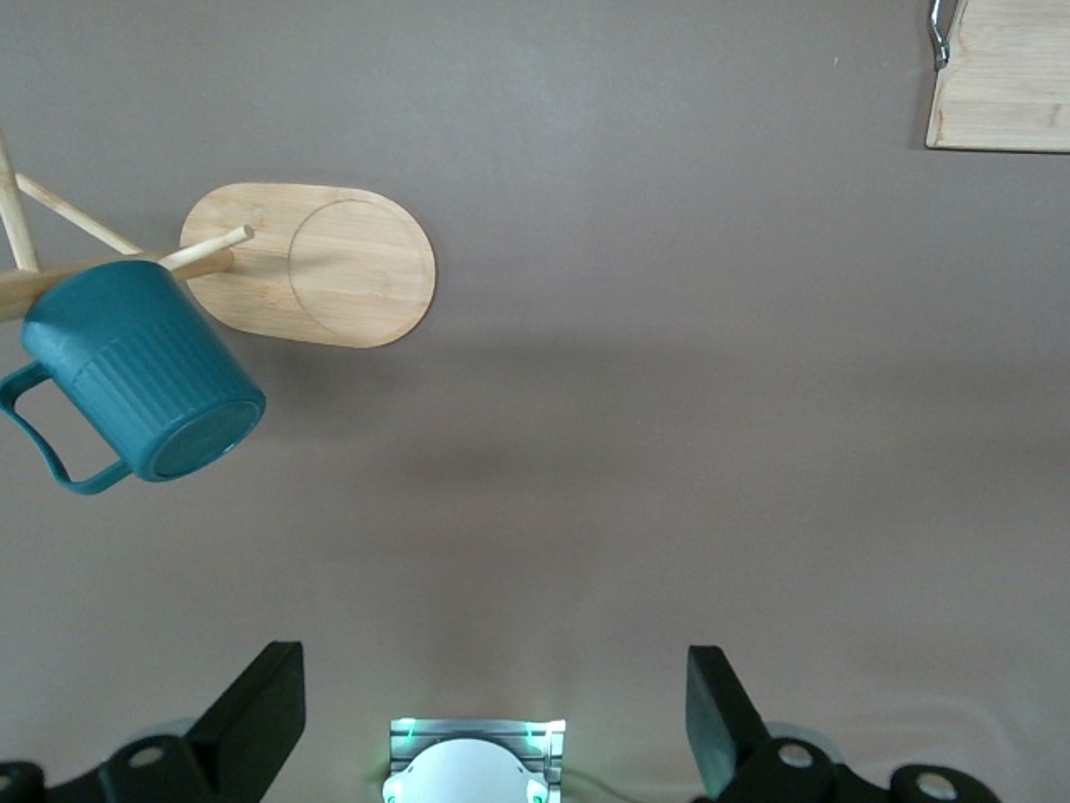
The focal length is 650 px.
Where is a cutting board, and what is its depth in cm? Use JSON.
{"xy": [1000, 99], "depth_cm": 52.7}
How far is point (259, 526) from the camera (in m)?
0.647
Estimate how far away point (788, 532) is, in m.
0.663
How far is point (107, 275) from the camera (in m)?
0.331
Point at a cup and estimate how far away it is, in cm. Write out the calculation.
Pixel: (117, 333)
Opposite edges: (47, 292), (187, 473)
Apparent size = sqrt((187 - 47)**2 + (473 - 292)**2) = 229 px
Physical size ~ 11.3 cm
Depth = focal length * physical size / apparent size = 650 * 11.3 / 229 = 32.1 cm
